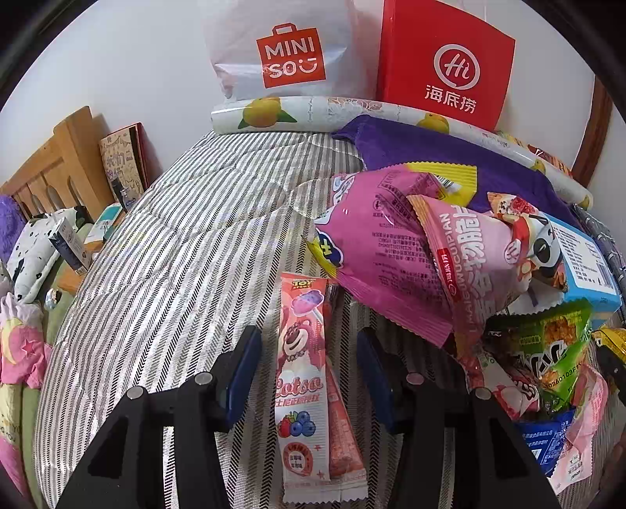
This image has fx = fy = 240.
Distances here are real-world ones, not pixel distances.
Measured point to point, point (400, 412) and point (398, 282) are 0.057m apart.
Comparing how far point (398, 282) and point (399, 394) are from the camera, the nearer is point (399, 394).
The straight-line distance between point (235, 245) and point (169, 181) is 0.154m.
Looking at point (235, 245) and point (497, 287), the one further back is point (235, 245).
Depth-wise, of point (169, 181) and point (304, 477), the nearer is point (304, 477).
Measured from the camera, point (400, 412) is 0.065m away.
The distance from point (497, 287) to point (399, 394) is 0.062m.
